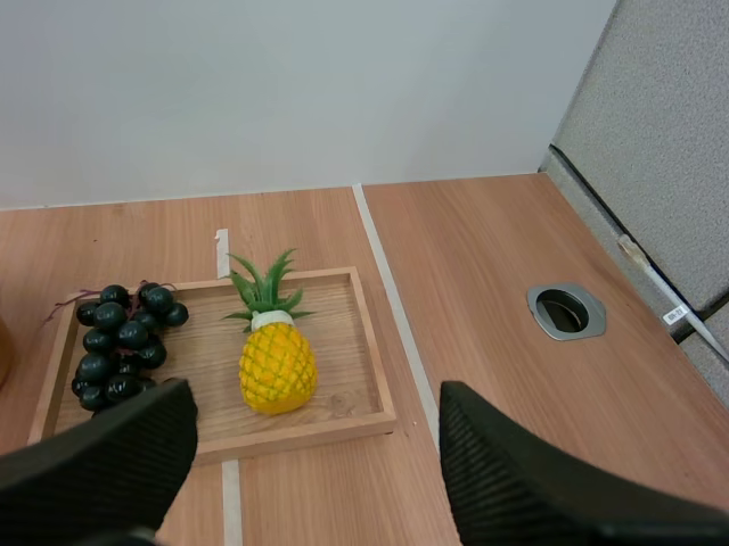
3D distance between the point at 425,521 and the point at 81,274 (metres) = 0.390
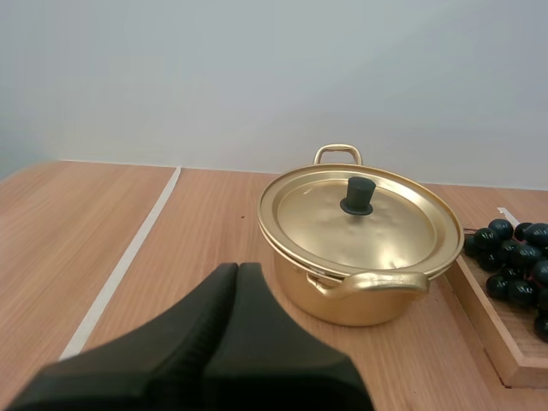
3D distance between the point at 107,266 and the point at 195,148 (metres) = 0.224
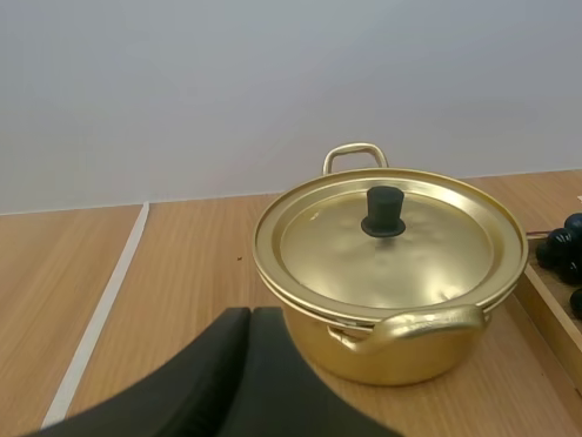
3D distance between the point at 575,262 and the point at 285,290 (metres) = 0.224
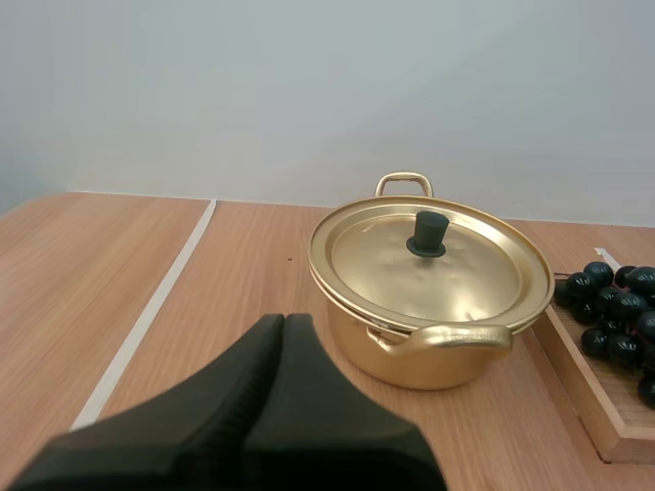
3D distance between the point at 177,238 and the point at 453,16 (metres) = 0.359
